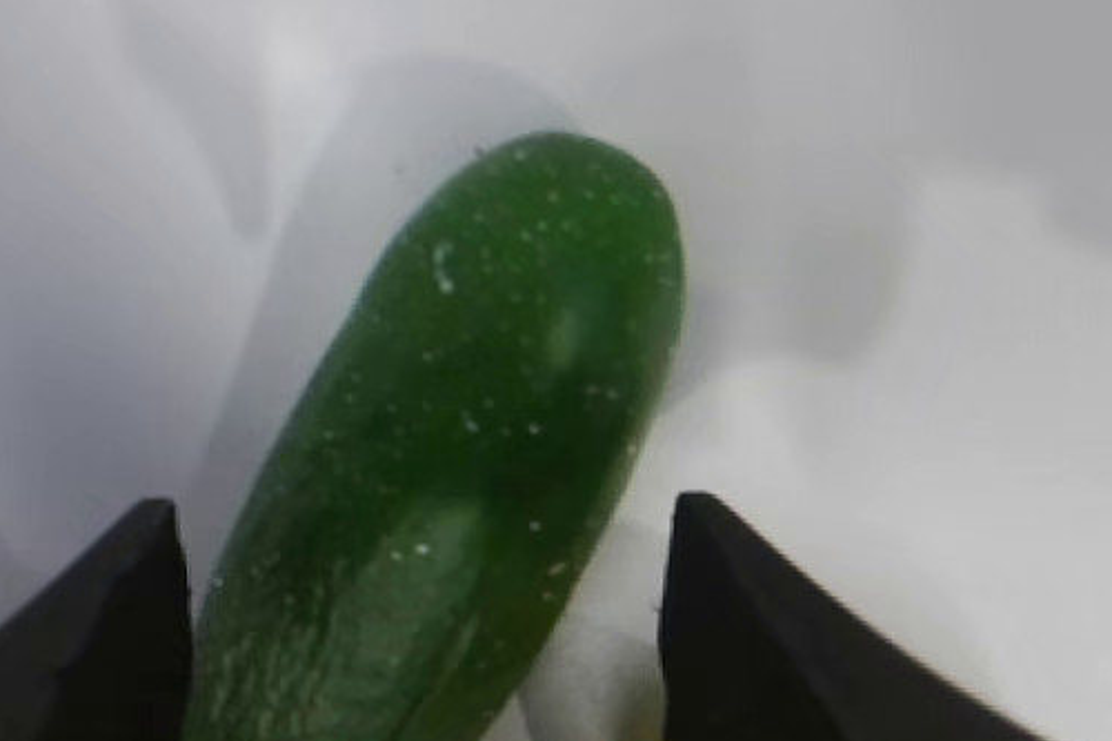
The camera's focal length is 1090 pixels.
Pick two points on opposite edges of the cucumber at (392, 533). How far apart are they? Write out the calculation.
True size ~ 3.9 cm
Edges: (265, 467), (555, 619)
Size in pixels = sqrt((555 - 265)**2 + (619 - 467)**2) = 327 px
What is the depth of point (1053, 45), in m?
0.118
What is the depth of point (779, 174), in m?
0.133
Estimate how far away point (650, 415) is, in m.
0.121
